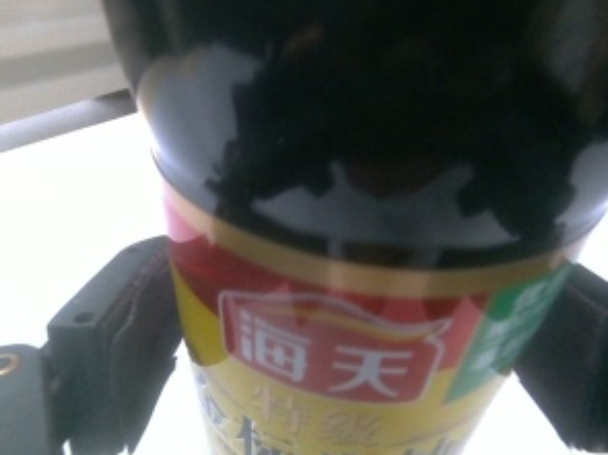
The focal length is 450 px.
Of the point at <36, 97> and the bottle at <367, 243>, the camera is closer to the bottle at <367, 243>.
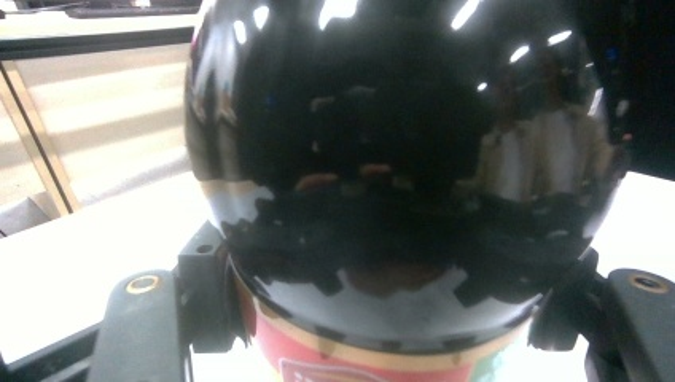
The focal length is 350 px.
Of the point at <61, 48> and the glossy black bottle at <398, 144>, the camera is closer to the glossy black bottle at <398, 144>.
